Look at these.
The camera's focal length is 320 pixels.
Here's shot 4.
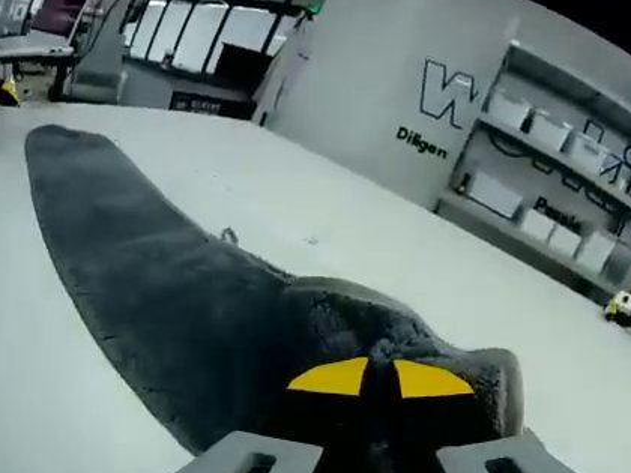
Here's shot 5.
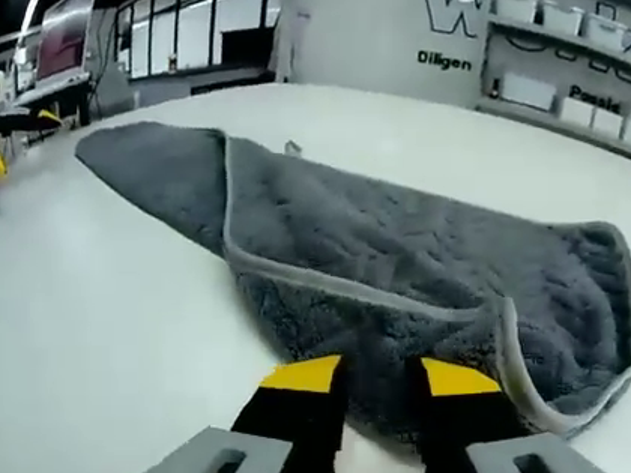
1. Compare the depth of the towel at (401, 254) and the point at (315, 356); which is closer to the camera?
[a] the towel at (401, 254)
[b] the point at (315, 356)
[b] the point at (315, 356)
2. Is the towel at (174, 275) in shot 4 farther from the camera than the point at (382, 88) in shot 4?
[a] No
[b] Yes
[a] No
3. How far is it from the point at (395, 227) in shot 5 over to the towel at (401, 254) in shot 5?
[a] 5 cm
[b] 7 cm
[a] 5 cm
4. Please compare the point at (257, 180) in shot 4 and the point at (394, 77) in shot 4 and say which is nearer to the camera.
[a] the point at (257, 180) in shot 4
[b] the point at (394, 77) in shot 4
[a] the point at (257, 180) in shot 4
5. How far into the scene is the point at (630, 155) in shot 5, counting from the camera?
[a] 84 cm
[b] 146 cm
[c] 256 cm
[b] 146 cm
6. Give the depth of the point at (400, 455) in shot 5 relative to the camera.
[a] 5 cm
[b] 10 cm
[b] 10 cm
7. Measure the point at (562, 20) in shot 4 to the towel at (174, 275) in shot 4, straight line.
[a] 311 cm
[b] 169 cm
[a] 311 cm
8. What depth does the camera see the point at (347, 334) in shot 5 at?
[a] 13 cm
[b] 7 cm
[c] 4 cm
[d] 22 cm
[a] 13 cm
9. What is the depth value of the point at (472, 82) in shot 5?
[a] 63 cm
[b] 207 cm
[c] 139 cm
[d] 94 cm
[b] 207 cm
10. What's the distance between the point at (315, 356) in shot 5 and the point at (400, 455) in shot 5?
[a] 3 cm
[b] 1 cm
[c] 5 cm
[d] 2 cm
[c] 5 cm
